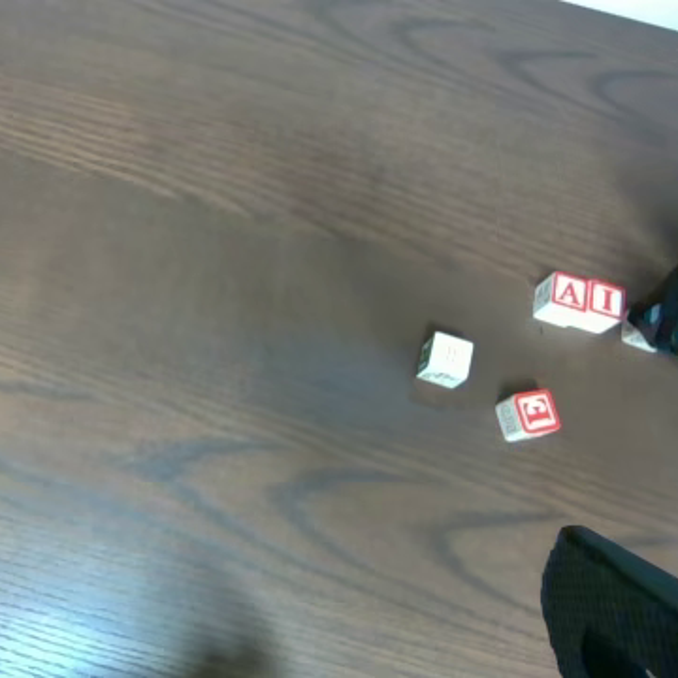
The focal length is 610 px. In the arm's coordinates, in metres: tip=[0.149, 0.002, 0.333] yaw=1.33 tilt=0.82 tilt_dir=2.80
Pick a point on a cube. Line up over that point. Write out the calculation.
Cube: at (445, 366)
Going straight down, the gripper lands at: (200, 565)
Gap right in the picture ≈ 0.174 m
Gap up in the picture ≈ 0.139 m
Picture right, in the arm's axes = (cos(yaw), sin(yaw)) = (cos(1.33), sin(1.33)) = (0.238, 0.971)
Picture up, in the arm's axes = (-sin(yaw), cos(yaw)) = (-0.971, 0.238)
Move = gap right * picture right + gap up * picture up = 0.174 * (0.238, 0.971) + 0.139 * (-0.971, 0.238) = (-0.094, 0.202) m
New position = tip + move = (0.149, 0.002) + (-0.094, 0.202) = (0.055, 0.204) m
Distance to move = sqrt((-0.094)^2 + 0.202^2) = 0.223 m
Lined up already (within 0.02 m)? 0.223 >= 0.02, so no
